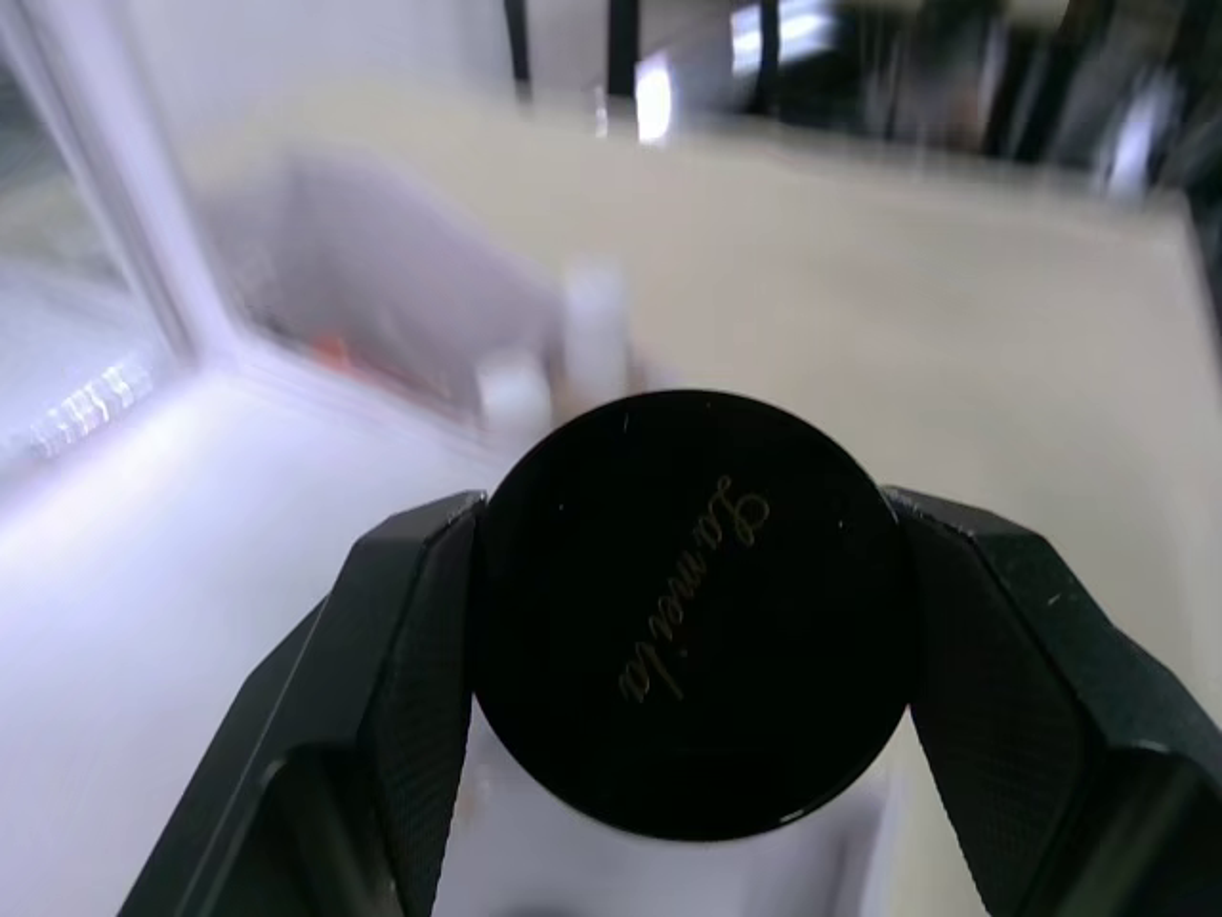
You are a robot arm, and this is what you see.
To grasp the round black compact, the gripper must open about 0.048 m.
